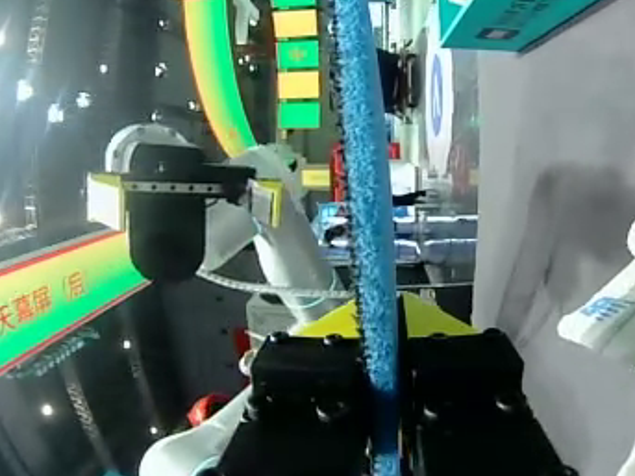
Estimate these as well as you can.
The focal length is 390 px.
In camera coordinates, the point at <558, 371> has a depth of 0.44 m.
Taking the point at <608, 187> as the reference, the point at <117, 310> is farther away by 6.10 m.
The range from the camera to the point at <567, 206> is 0.42 m.
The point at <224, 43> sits 7.12 m from the camera.
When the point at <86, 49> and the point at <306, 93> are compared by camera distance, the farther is the point at <306, 93>.
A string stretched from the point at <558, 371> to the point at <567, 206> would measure 0.23 m.
